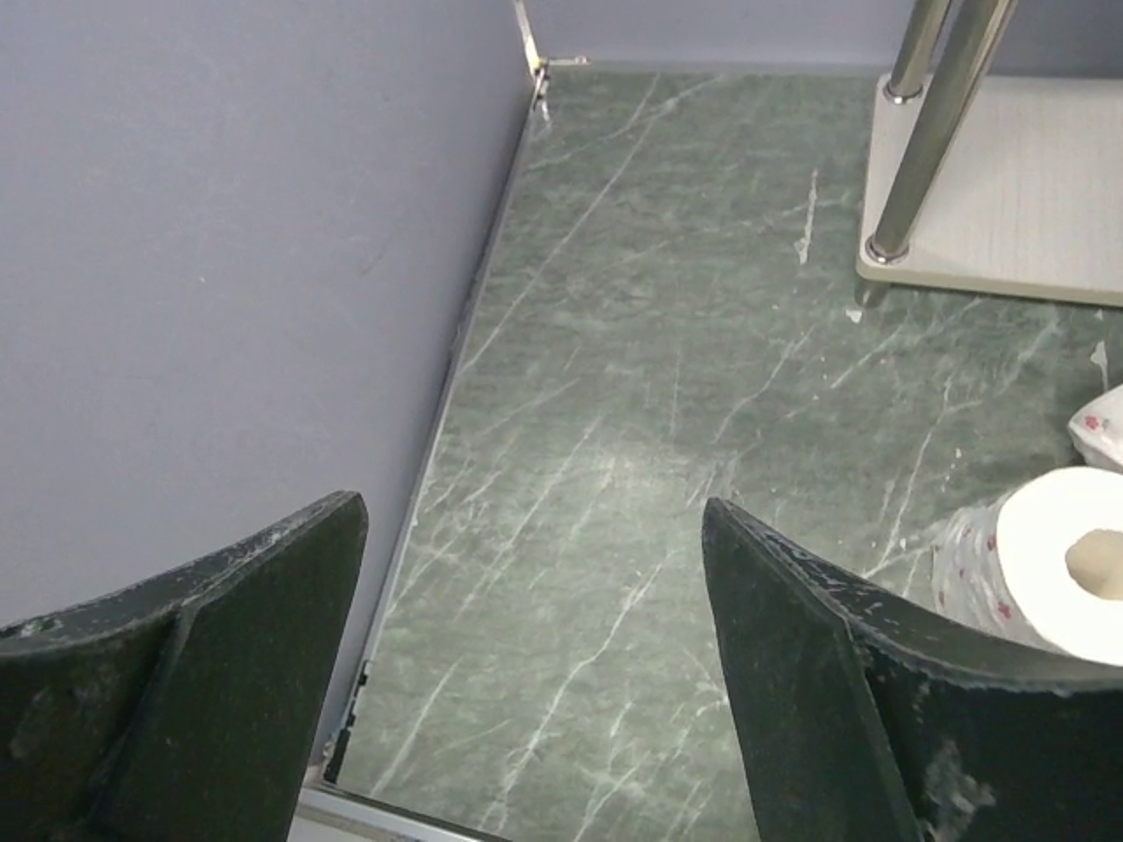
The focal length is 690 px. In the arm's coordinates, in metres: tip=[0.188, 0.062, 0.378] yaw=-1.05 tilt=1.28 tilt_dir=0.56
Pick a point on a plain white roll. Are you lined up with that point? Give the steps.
Plain white roll: at (1065, 504)
Spot straight below the gripper: (644, 657)
Gap right in the image: about 0.239 m
Gap up in the image: about 0.067 m
Image right, in the arm's axes = (cos(yaw), sin(yaw)) = (cos(-1.05), sin(-1.05)) = (0.498, -0.867)
Image up, in the arm's axes = (-sin(yaw), cos(yaw)) = (0.867, 0.498)
Move = gap right * image right + gap up * image up = 0.239 * (0.498, -0.867) + 0.067 * (0.867, 0.498) = (0.177, -0.174) m
Goal = tip + move = (0.188, 0.062) + (0.177, -0.174) = (0.365, -0.112) m
Distance to move = sqrt(0.177^2 + (-0.174)^2) = 0.248 m
Lined up (within 0.02 m)? 0.248 >= 0.02, so no
